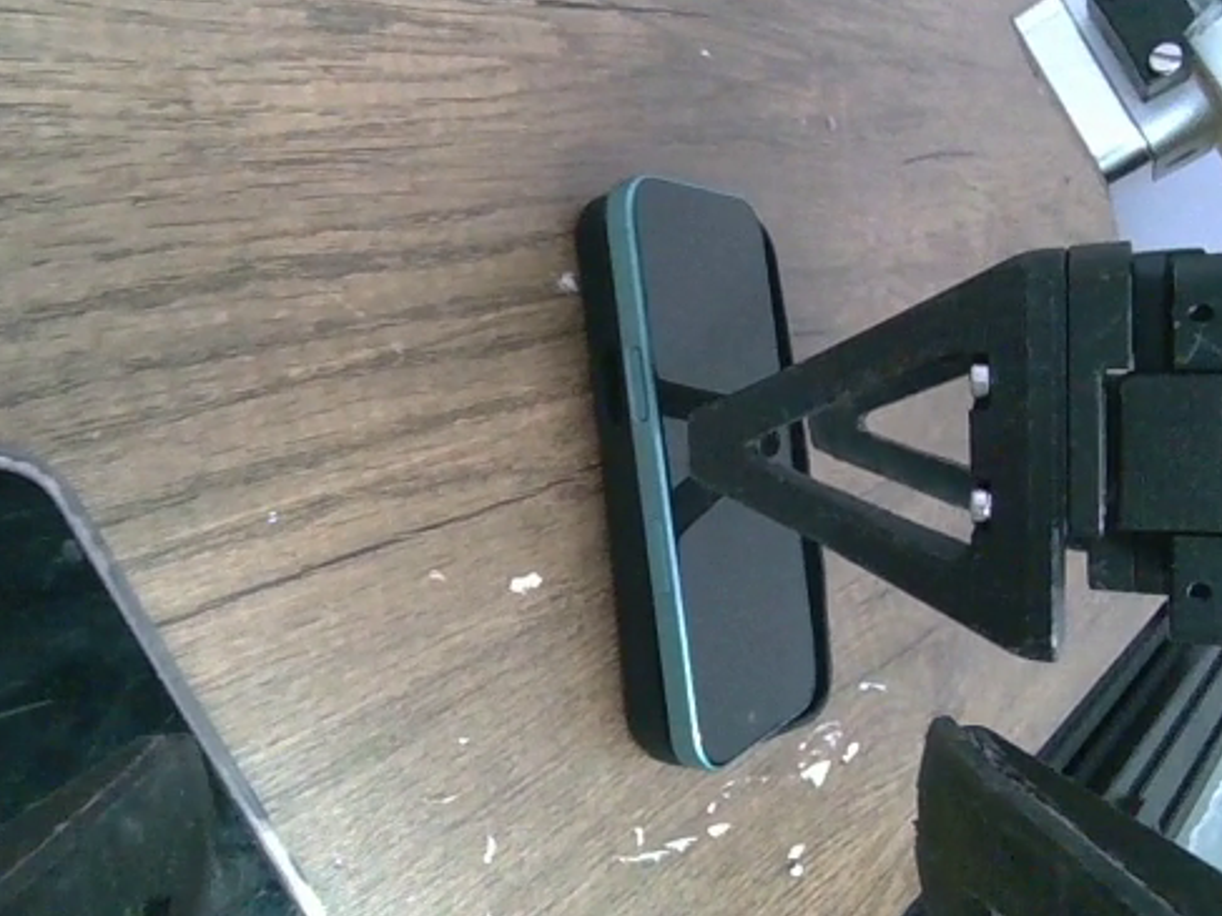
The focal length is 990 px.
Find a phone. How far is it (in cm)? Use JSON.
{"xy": [716, 585], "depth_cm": 25.0}
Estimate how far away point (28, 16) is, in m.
0.17
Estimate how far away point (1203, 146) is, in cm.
18.7
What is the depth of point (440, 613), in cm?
21.7
